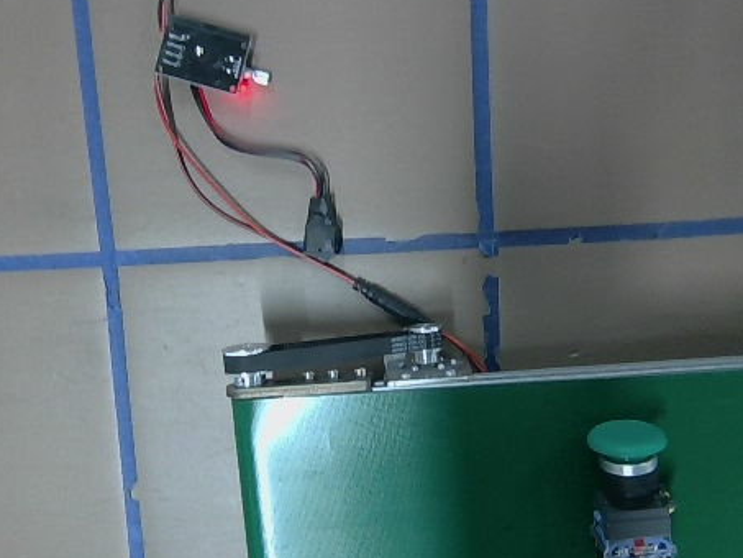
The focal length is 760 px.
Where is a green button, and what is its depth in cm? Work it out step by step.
Pixel: (622, 440)
Opposite edges: (588, 441), (666, 441)
Apparent size = 666 - 588 = 78 px
Actual size ~ 4.0 cm
Distance from the camera = focal length * actual size / apparent size = 760 * 4.0 / 78 = 39.0 cm
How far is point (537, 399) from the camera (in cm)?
40.5
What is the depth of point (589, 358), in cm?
47.7
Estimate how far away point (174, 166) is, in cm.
47.6
